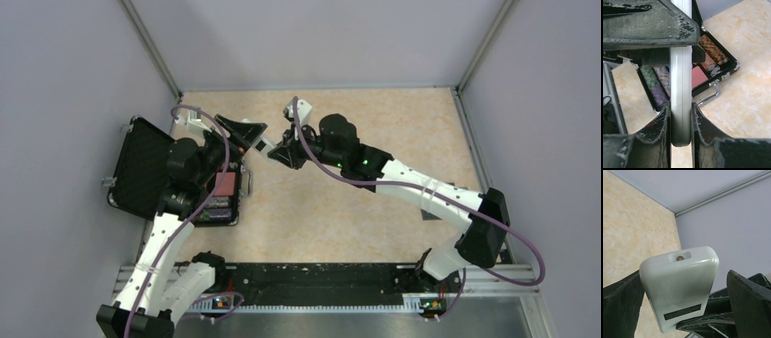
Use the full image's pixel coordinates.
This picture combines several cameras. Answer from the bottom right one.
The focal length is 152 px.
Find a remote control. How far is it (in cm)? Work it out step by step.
Pixel: (679, 282)
Edge pixels: (648, 299), (716, 272)
Span in the image = sqrt((716 - 648)^2 + (299 - 272)^2) = 73 px
True span ≈ 5.6 cm
Distance from the camera = focal length * true span / span in the image = 152 * 5.6 / 73 = 11.7 cm
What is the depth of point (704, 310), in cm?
16.4
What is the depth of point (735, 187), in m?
0.885
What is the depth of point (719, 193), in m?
0.915
